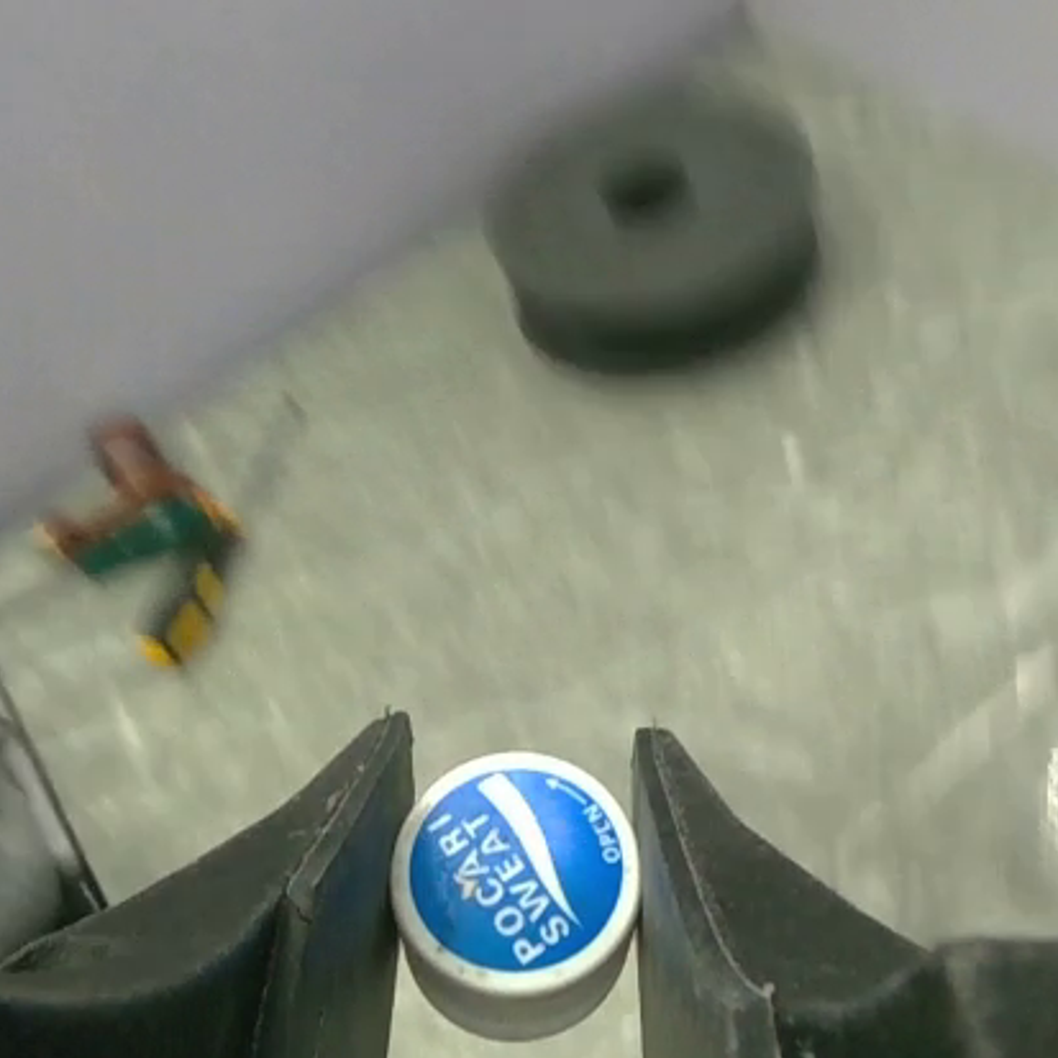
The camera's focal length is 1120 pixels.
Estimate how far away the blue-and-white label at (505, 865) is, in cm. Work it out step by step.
Physical size ≈ 2.3 cm
Endpoints: (423, 824), (611, 918)
Apparent size = √((611 − 423)² + (918 − 824)²) = 210 px
Distance from the camera = focal length × physical size ÷ apparent size = 1120 × 2.3 ÷ 210 = 12.3 cm
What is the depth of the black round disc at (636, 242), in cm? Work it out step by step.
Physical size ≈ 18.5 cm
Endpoints: (510, 288), (813, 178)
Apparent size = √((813 − 510)² + (288 − 178)²) = 322 px
Distance from the camera = focal length × physical size ÷ apparent size = 1120 × 18.5 ÷ 322 = 64.3 cm
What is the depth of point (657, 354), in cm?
67.9
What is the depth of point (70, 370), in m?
0.707
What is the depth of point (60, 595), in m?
0.688
